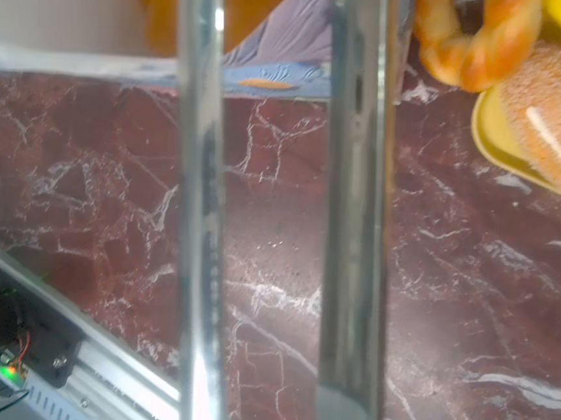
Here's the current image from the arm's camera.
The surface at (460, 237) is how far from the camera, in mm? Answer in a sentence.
Measured from the camera, the surface at (460, 237) is 353 millimetres away.

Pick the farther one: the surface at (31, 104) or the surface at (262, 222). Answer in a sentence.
Of the surface at (31, 104) and the surface at (262, 222), the more distant from the viewpoint is the surface at (31, 104).

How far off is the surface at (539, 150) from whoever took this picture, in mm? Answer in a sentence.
As far as I can tell, the surface at (539, 150) is 285 millimetres from the camera.

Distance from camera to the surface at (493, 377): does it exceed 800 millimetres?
No

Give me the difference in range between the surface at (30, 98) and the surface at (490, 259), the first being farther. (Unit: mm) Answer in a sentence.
The additional distance from the camera to the surface at (30, 98), beyond the surface at (490, 259), is 125 millimetres.

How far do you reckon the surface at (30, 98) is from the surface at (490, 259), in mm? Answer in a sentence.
Taking depth into account, the surface at (30, 98) and the surface at (490, 259) are 480 millimetres apart.

